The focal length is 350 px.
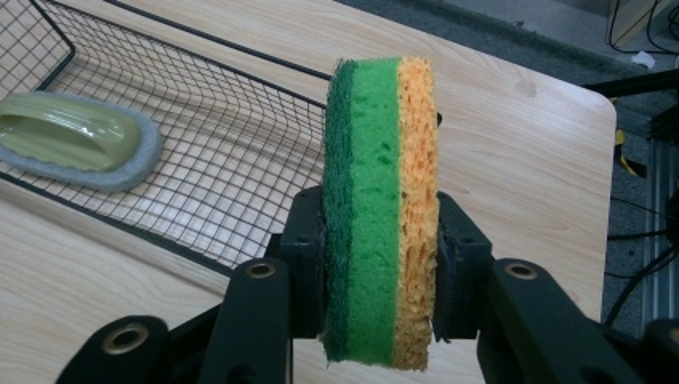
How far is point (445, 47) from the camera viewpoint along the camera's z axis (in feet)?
1.33

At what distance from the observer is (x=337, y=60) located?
0.39 m

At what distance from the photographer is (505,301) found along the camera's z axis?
64 millimetres

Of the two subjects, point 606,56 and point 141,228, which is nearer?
point 141,228

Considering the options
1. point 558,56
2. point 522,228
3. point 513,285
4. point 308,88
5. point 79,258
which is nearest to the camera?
point 513,285

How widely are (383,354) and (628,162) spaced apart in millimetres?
1326

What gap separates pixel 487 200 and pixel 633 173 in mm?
1037

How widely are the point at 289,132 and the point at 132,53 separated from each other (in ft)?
0.64

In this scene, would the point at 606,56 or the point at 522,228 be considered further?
the point at 606,56

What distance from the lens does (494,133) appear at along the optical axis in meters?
0.36

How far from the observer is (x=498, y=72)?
396mm

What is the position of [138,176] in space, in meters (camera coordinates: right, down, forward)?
(-0.175, -0.013, 0.302)

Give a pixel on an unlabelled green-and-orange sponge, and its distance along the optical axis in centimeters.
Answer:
(381, 208), 7.7 centimeters

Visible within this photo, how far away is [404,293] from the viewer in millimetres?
78

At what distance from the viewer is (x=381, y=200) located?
7.7 cm

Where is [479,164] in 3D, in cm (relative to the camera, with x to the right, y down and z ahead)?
(14.1, -2.8, 34.9)

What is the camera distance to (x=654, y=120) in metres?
1.12

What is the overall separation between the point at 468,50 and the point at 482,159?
14.3cm
